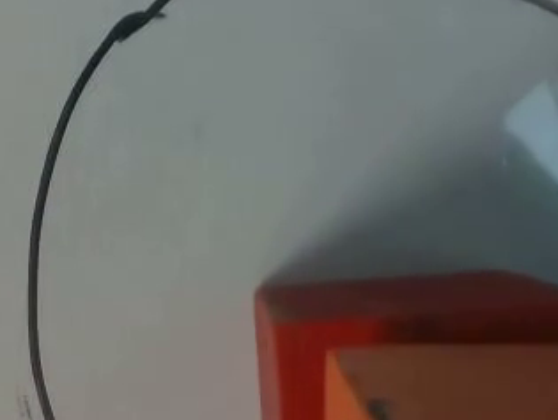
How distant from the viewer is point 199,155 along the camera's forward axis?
0.216 m

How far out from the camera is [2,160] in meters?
0.214

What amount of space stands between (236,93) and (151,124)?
0.059 feet

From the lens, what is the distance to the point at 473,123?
21.9cm

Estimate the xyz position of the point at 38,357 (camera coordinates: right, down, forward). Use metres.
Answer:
(-0.048, 0.029, 0.214)

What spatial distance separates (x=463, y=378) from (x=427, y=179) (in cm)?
8.4

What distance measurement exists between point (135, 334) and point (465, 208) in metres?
0.070

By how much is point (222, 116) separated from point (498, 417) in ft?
0.355

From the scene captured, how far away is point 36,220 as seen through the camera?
214 mm

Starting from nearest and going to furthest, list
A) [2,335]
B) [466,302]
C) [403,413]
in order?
[403,413] < [466,302] < [2,335]

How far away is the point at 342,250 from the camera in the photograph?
0.713 feet

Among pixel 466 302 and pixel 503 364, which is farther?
pixel 466 302

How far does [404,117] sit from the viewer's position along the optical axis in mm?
218

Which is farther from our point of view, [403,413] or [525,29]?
[525,29]

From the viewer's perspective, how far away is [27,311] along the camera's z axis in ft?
0.702

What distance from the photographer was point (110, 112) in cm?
21.5

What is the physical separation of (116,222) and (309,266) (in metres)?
0.040

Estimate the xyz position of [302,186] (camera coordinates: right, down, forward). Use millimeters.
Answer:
(5, -5, 217)

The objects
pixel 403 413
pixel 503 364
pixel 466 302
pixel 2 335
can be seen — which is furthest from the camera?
pixel 2 335

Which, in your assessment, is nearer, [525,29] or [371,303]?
[371,303]

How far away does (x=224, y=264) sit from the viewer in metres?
0.216

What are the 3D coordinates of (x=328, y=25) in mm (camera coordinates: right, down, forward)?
(10, -36, 218)

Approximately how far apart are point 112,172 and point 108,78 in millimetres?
19
